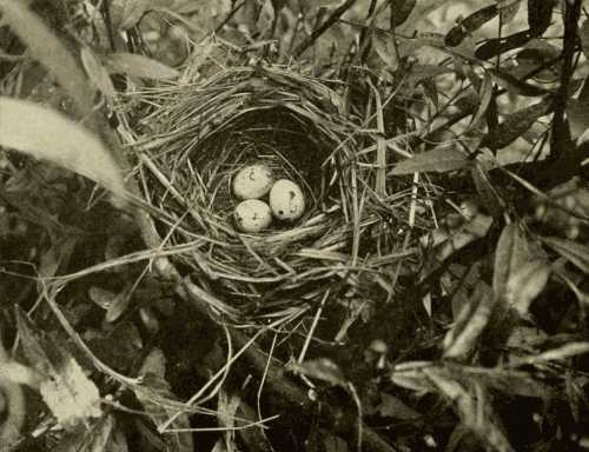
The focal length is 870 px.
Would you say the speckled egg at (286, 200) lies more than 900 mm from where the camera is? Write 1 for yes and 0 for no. 0
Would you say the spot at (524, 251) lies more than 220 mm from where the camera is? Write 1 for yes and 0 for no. 1
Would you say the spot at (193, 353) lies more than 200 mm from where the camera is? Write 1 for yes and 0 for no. 1
